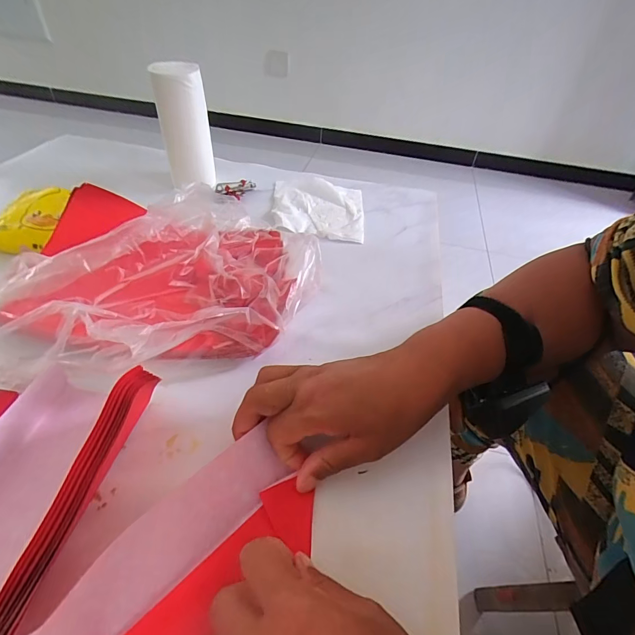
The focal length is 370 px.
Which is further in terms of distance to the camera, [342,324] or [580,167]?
[580,167]

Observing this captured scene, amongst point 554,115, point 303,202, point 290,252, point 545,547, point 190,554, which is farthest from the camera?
point 554,115

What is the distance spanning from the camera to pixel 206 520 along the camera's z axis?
0.234m

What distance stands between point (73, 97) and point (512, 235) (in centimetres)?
155.4

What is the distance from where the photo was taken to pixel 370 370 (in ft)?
0.869

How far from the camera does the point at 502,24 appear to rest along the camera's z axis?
34.50 inches

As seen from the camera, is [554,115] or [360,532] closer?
[360,532]

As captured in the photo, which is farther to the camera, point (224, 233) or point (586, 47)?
point (586, 47)

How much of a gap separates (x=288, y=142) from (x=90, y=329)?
1218mm

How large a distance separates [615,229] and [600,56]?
1.242 m

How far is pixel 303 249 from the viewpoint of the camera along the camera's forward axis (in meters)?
0.396

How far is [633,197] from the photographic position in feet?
4.338

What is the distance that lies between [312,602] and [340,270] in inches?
13.18

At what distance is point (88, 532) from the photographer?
24.1 centimetres

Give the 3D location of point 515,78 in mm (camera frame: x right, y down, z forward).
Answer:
(562, -677, 1050)

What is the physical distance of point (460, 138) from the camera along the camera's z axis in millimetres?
1185

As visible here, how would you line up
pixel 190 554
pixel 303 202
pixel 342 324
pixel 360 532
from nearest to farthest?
pixel 190 554 → pixel 360 532 → pixel 342 324 → pixel 303 202

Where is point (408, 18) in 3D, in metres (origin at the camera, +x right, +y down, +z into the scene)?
(0.158, -0.520, 0.643)

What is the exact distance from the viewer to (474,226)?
1286 mm

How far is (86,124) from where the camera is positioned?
1.347m

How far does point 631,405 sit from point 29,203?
661 mm

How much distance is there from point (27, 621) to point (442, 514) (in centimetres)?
25.5

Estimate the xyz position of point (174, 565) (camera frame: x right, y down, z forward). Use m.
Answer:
(-0.083, 0.145, 0.216)
